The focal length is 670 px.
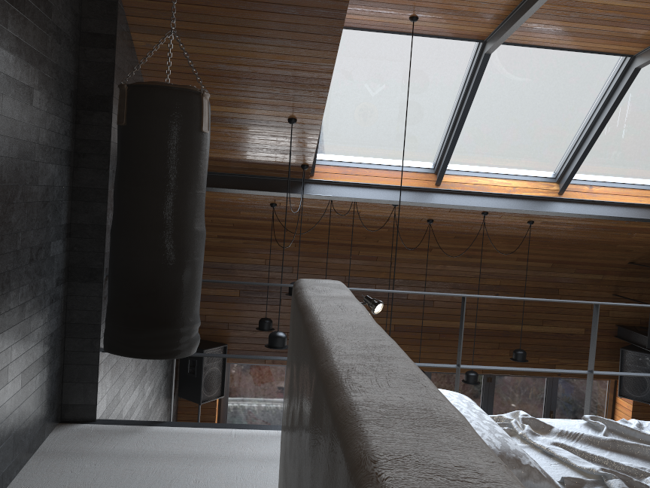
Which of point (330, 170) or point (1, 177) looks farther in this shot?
point (330, 170)

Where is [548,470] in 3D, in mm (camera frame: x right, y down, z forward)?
(741, 751, 2219)

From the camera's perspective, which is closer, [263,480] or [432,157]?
[263,480]

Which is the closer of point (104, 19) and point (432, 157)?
point (104, 19)

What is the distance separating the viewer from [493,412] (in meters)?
9.78

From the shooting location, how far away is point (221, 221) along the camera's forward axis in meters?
7.90

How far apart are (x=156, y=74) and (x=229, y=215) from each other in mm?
2965

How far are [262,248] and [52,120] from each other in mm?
5196

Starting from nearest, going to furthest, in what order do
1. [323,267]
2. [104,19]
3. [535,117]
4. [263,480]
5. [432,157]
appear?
[263,480] < [104,19] < [535,117] < [432,157] < [323,267]

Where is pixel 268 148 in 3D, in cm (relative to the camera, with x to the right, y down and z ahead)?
(-50, -86, 599)

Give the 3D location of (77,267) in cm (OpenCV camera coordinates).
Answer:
(-150, 14, 408)

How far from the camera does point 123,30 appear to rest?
416cm

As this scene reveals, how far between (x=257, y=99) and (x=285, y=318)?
4310mm

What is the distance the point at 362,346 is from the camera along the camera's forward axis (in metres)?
1.69

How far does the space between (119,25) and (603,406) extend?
8809mm

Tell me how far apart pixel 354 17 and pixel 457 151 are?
6.72ft

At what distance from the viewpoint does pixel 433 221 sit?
7.67 metres

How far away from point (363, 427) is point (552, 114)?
582cm

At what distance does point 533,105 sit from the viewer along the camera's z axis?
6.19 meters

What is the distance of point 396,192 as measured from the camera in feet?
22.1

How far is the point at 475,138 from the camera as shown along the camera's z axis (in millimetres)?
6534

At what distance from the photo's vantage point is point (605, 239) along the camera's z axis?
320 inches

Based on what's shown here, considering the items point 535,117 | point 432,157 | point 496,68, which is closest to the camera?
point 496,68
